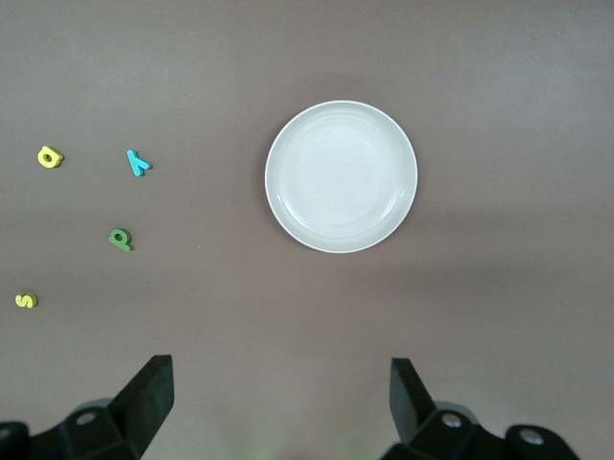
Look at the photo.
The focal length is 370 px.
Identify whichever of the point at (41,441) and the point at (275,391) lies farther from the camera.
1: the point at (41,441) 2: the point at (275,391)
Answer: 2: the point at (275,391)
